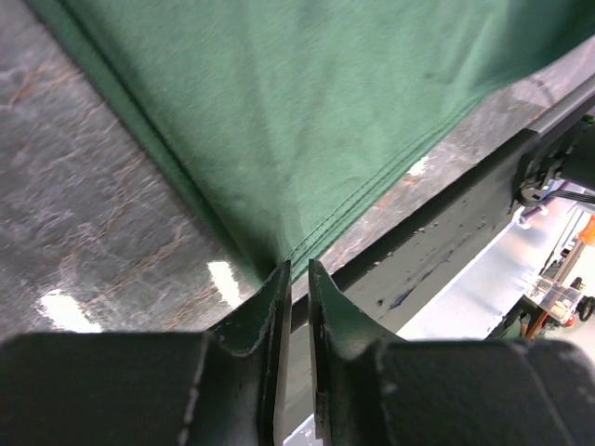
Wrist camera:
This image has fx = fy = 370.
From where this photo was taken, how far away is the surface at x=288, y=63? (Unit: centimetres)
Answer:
11.5 cm or so.
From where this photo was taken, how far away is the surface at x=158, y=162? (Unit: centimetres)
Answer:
10.1 cm or so.
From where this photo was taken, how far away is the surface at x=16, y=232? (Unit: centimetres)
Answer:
8.6 cm or so.
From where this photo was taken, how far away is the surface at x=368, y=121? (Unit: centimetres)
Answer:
15.5 cm or so.
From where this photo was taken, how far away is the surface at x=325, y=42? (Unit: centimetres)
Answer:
12.0 cm or so.
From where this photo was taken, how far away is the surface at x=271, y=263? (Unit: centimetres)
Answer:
15.5 cm or so.
